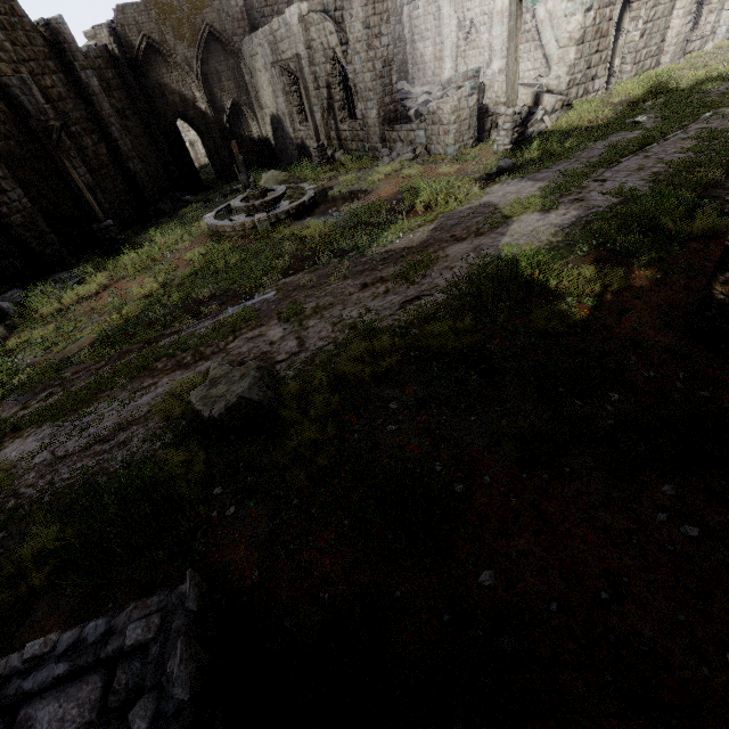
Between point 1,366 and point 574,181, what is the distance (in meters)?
14.4

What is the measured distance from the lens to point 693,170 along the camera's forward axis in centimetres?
845

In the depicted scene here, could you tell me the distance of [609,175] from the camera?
9195mm

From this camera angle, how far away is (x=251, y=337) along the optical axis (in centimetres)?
711

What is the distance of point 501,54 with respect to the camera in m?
24.4

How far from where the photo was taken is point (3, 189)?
1271cm

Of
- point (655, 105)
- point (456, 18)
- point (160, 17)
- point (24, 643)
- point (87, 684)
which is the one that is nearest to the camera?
point (87, 684)

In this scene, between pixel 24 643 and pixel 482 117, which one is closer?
pixel 24 643

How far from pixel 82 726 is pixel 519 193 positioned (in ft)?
37.8

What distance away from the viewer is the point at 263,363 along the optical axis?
612 cm

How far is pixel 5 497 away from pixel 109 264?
1116cm

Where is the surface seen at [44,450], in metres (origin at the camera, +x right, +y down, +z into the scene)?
(-5.11, 1.38, 5.83)

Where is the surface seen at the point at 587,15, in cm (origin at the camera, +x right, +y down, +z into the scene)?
(888, -1392, 1453)

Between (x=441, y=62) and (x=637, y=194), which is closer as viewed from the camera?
(x=637, y=194)

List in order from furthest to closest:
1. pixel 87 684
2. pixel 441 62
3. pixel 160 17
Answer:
1. pixel 441 62
2. pixel 160 17
3. pixel 87 684

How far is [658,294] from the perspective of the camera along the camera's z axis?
5578 mm

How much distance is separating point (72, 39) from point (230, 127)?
10100 mm

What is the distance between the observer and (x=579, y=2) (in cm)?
1435

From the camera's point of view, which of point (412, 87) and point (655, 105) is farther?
point (412, 87)

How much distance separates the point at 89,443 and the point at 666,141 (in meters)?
15.4

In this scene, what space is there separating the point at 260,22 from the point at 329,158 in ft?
47.5

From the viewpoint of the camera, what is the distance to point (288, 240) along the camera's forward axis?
429 inches

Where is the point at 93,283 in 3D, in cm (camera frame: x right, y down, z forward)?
(-835, -251, 1125)
